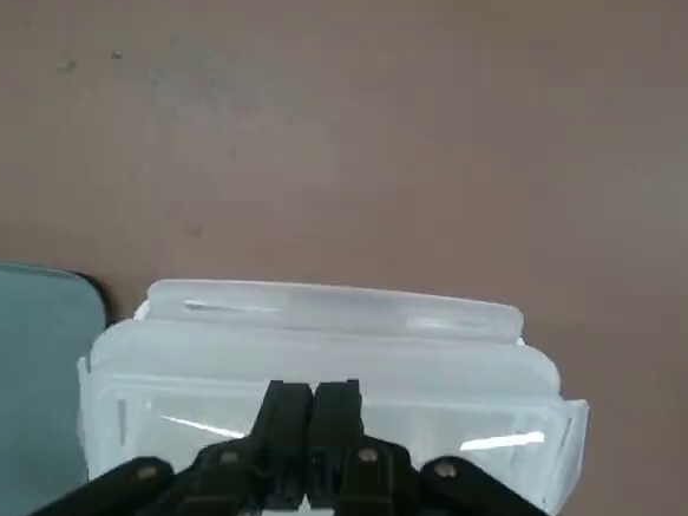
The distance from the camera to the point at (x=65, y=208) is 33.1 centimetres.
The distance from the camera to the point at (x=555, y=230) is 36.0 centimetres.
The distance from the camera to the point at (x=367, y=83) is 33.9 centimetres.
The distance from the camera to the point at (x=61, y=129) is 32.6 centimetres.
The distance from the camera to the point at (x=581, y=317) is 36.8 centimetres.
The distance from the camera to the point at (x=244, y=191) is 33.9 centimetres.
Measured in 3D, the distance from the point at (x=570, y=128) to the point at (x=581, y=317) is 15.0 centimetres.
Relative to the camera, the point at (x=570, y=128) sits at a depth of 35.4 centimetres.
